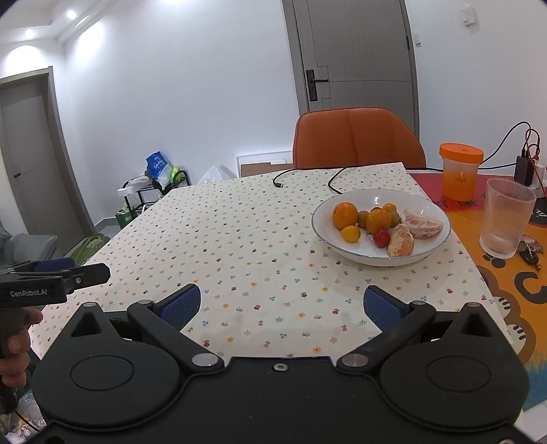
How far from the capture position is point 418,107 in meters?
1.553

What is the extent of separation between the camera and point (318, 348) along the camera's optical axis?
22.9cm

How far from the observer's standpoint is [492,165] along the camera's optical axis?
0.810 meters

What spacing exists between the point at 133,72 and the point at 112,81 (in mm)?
284

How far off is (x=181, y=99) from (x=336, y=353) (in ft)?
7.027

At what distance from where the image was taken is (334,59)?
1503 millimetres

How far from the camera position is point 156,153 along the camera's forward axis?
1964 mm

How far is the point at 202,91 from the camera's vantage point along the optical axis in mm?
1746

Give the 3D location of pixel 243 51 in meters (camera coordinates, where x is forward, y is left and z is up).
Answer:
(1.557, 0.279, 1.300)

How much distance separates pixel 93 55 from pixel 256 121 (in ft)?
6.342

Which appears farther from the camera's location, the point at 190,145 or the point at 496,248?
the point at 190,145

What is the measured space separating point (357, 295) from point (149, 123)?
7.531 feet

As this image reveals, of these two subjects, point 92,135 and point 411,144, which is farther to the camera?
point 92,135

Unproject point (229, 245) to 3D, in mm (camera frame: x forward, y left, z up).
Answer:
(423, 86, -31)

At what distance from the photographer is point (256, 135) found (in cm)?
187.7

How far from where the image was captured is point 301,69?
1.577 m

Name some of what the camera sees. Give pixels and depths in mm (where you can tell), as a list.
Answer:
- black cable (311,168)
- red fruit (381,238): 339 mm
- dotted tablecloth (239,246): 415 mm
- ribbed glass (506,219)
- orange chair (359,140): 828 mm
- orange-lidded jar (460,172): 418 mm

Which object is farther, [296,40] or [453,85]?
[296,40]
